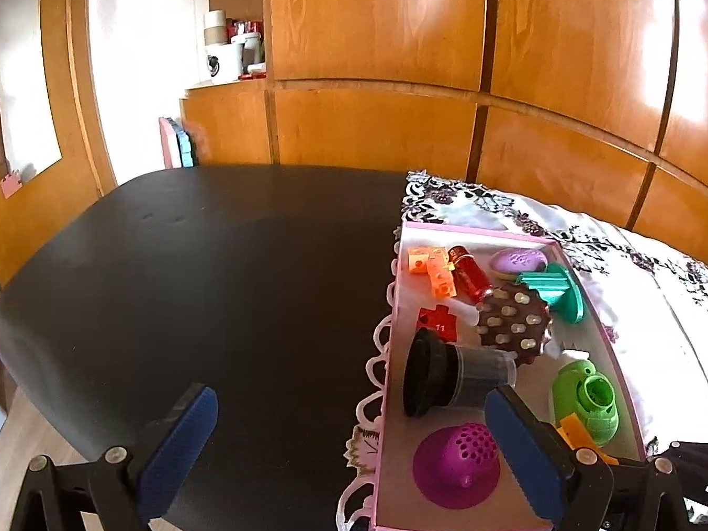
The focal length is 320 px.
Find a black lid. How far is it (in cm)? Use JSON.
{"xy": [426, 366], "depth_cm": 17.8}
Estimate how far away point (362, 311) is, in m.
0.282
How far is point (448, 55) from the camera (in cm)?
40.3
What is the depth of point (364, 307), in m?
0.286
